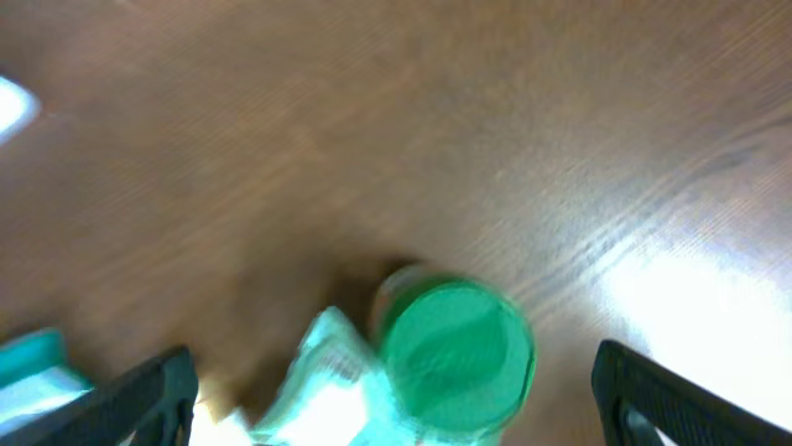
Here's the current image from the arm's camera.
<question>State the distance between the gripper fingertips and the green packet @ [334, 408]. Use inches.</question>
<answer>5.5</answer>
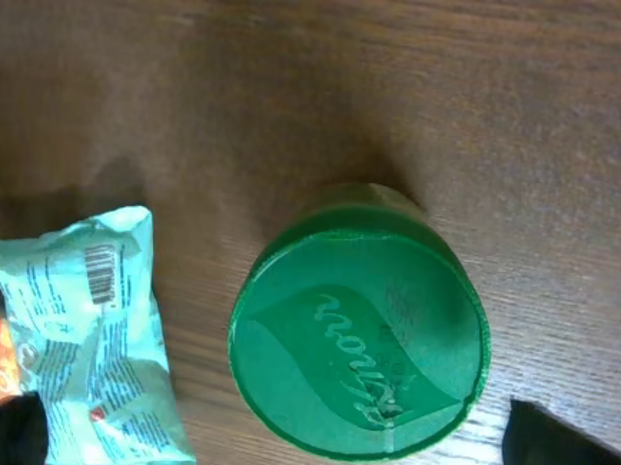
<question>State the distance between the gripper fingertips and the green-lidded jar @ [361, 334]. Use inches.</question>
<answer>1.4</answer>
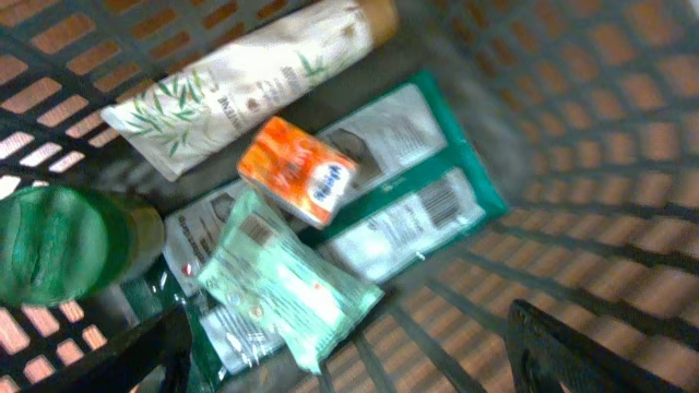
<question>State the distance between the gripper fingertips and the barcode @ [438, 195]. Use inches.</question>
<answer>8.4</answer>
